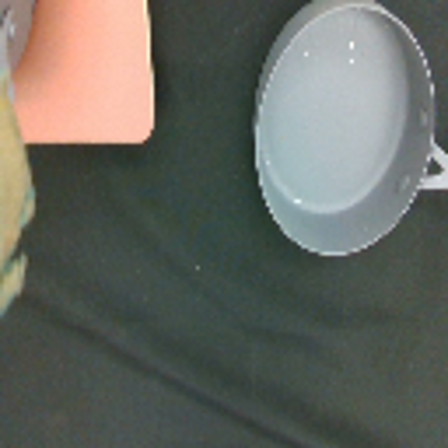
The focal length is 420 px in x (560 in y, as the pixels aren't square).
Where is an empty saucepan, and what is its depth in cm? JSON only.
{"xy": [341, 124], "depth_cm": 30.4}
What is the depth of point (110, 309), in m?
0.349
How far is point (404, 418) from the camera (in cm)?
39.2
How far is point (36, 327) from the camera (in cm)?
35.3
